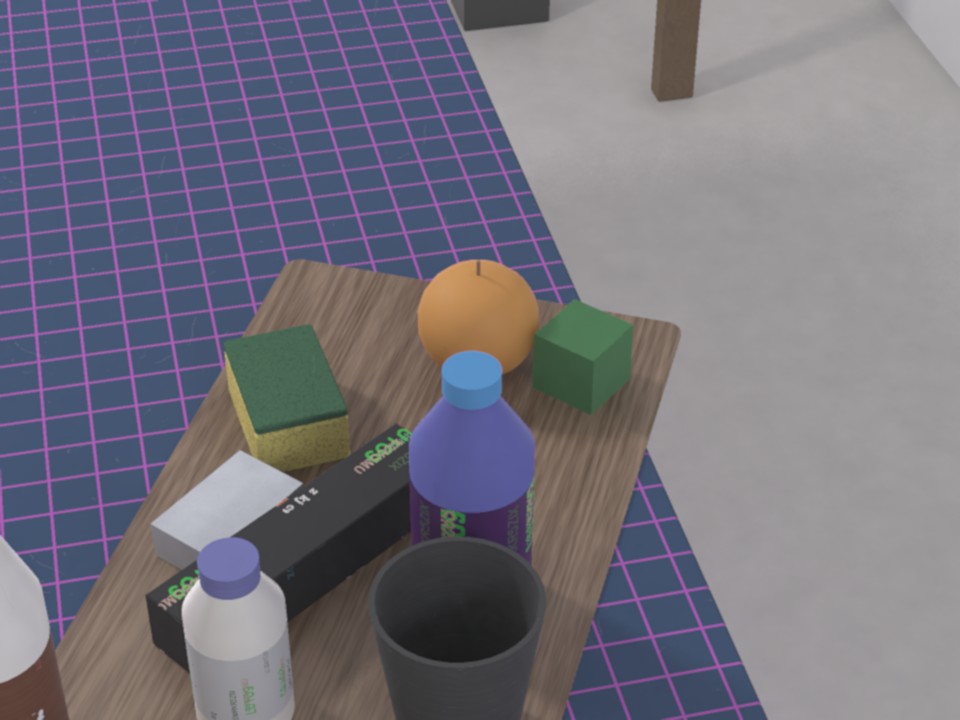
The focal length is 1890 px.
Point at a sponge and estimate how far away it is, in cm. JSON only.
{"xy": [287, 398], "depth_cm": 112.2}
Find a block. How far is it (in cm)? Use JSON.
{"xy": [582, 356], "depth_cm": 114.7}
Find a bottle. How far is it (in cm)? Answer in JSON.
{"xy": [237, 637], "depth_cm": 92.3}
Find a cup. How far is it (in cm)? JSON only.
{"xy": [457, 624], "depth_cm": 97.6}
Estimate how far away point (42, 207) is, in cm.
134.5
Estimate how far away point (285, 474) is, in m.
1.094
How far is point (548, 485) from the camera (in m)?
1.123
